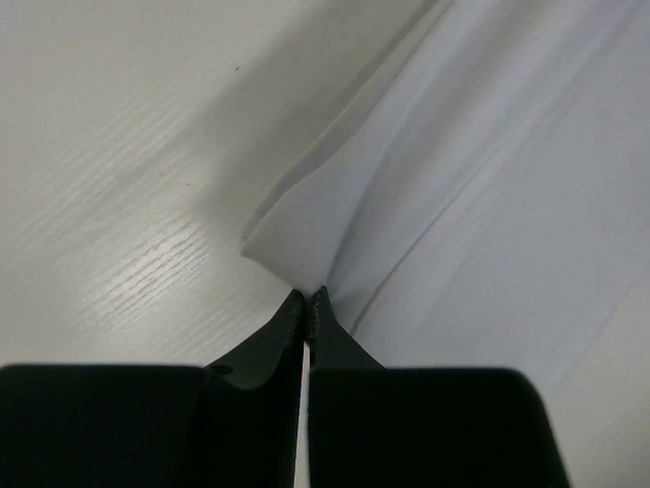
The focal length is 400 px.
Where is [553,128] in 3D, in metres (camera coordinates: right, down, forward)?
(0.134, -0.068, 0.234)

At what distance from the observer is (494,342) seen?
0.26 metres

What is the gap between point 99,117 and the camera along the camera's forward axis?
195mm

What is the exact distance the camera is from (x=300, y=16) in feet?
0.66

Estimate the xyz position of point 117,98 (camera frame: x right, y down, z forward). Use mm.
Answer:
(-101, -71, 194)

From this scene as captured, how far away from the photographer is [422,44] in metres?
0.20

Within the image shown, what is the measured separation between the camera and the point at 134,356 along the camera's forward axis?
220mm

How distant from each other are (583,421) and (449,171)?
21.3 centimetres

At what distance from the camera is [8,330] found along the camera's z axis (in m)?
0.21

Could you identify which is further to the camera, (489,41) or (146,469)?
(489,41)

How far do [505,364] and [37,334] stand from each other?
0.28m

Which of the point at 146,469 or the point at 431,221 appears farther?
the point at 431,221

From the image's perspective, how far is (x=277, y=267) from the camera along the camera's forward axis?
21.8 cm

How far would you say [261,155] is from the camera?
21.1cm

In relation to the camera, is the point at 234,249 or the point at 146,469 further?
the point at 234,249

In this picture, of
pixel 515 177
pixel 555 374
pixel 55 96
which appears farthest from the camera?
pixel 555 374

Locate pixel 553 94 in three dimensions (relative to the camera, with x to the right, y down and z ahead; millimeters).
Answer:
(130, -85, 226)

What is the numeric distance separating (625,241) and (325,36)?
22.8 cm

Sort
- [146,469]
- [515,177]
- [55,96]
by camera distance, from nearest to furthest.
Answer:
1. [146,469]
2. [55,96]
3. [515,177]

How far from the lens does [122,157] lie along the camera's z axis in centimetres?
20.0

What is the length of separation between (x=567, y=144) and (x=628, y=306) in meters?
0.12

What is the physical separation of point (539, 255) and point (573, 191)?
0.144ft

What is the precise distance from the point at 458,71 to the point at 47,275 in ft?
0.78
